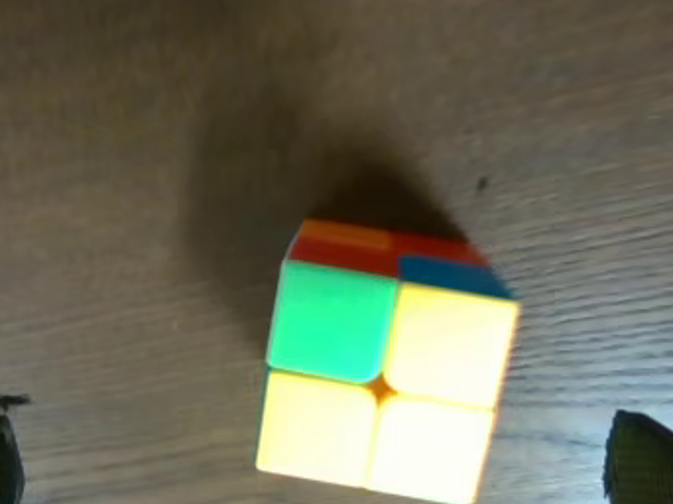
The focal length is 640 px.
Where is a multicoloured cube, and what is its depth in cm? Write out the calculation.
Position in the image: (396, 306)
Endpoints: (270, 340), (501, 381)
Span in pixels = sqrt((501 - 270)**2 + (381 - 340)**2) = 235 px
Physical span ~ 4.9 cm
Depth = focal length * physical span / span in pixels = 640 * 4.9 / 235 = 13.3 cm
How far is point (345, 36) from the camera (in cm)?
17.2
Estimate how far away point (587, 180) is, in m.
0.173
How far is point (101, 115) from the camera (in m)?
0.182
